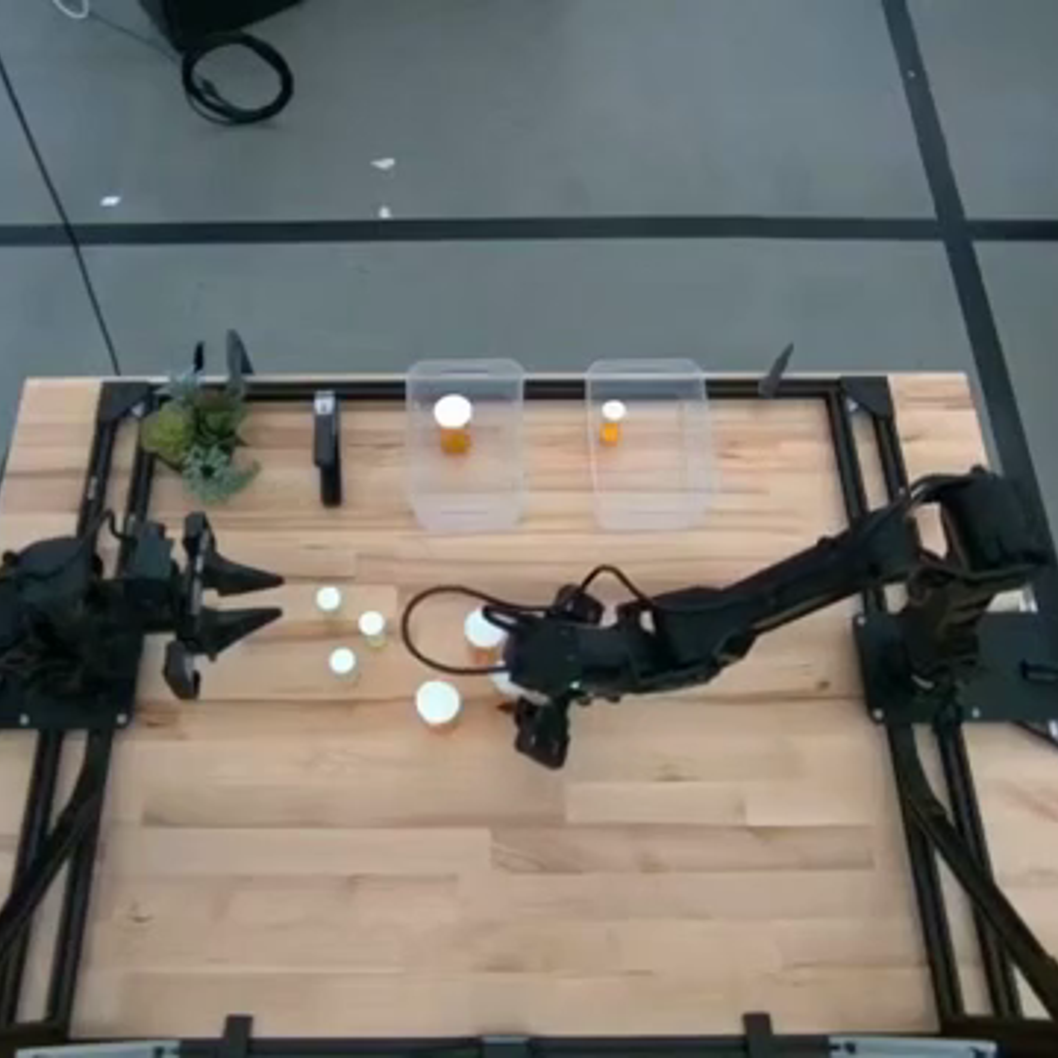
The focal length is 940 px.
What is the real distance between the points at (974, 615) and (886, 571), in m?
0.207
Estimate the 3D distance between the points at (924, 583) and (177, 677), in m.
0.615
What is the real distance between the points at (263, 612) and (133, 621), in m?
0.118
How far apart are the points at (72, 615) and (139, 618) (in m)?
0.058
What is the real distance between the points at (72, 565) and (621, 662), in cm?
47.8
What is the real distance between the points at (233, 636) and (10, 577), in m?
0.197
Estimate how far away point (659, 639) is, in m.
0.812
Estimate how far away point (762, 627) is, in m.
0.768
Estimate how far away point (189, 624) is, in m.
0.850
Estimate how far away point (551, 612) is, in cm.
97.2
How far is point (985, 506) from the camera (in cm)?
68.5
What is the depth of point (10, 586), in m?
0.798
